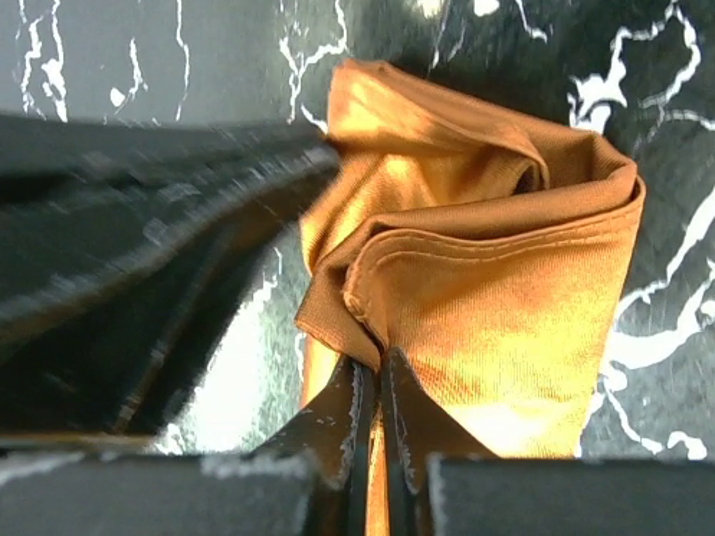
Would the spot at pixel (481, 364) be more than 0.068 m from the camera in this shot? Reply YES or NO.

YES.

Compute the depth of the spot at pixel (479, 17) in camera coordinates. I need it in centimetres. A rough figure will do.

14 cm.

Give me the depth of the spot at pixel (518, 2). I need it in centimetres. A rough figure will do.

14 cm.

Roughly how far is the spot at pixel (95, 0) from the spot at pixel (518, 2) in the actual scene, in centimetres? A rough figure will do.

14 cm.

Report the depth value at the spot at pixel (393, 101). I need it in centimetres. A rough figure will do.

14 cm.

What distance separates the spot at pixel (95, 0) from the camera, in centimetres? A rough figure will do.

19 cm.

